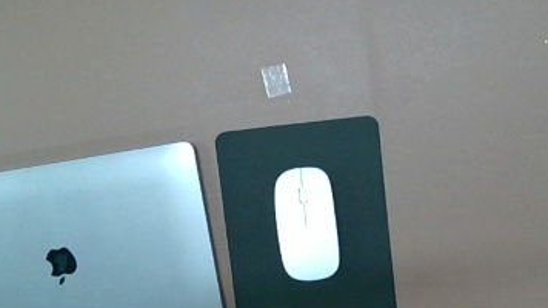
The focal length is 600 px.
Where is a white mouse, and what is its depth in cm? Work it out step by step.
Pixel: (302, 190)
Edge pixels: (299, 169), (313, 280)
Apparent span = √((313 − 299)² + (280 − 169)²) = 112 px
Physical span ≈ 11.3 cm
Depth = focal length × physical span / apparent span = 600 × 11.3 / 112 = 60.5 cm
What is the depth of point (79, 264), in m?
0.599
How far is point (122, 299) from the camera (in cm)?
60.3
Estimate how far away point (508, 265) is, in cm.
59.9
